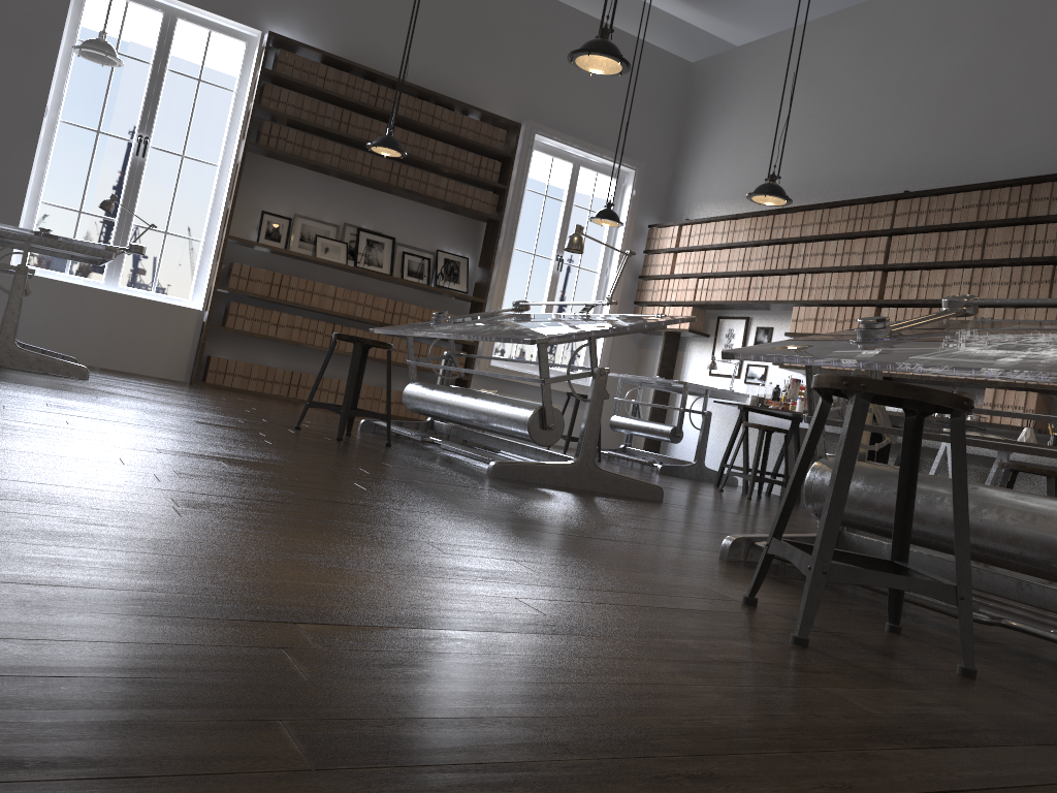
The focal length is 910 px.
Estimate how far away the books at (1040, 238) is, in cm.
591.7
